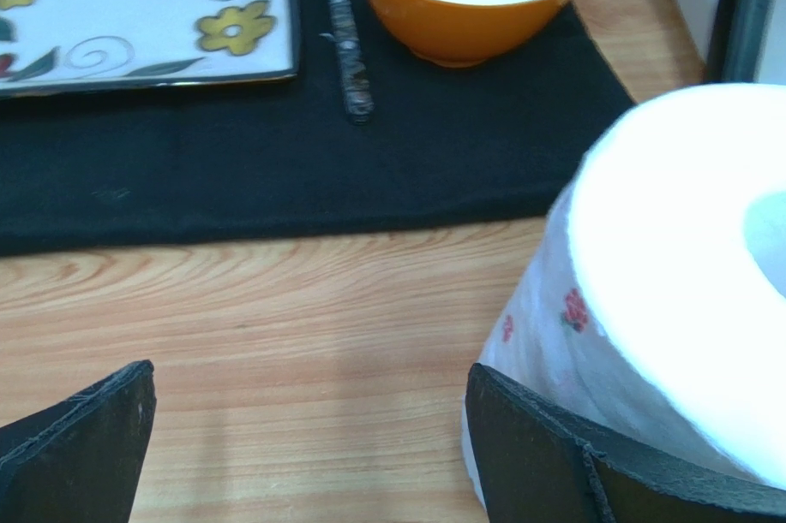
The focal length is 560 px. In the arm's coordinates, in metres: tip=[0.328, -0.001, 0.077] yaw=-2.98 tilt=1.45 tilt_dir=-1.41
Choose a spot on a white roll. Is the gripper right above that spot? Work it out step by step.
White roll: pixel (675, 323)
Where the gripper would land: (316, 461)
Error right in the picture ≈ 0.070 m
Error up in the picture ≈ -0.011 m, after correcting for the viewing angle (in raw pixels, the point is above the landing spot)
Picture right, in the arm's axes = (cos(yaw), sin(yaw)) = (cos(-2.98), sin(-2.98)) = (-0.987, -0.161)
Picture up, in the arm's axes = (-sin(yaw), cos(yaw)) = (0.161, -0.987)
Move = error right × picture right + error up × picture up = 0.070 × (-0.987, -0.161) + (-0.011) × (0.161, -0.987) = (-0.071, 0.000) m
Target = tip + move = (0.328, -0.001) + (-0.071, 0.000) = (0.257, -0.001) m
Length of the move = √((-0.071)² + 0.000²) = 0.071 m
Lined up (within 0.02 m)? 0.071 ≥ 0.02, so no
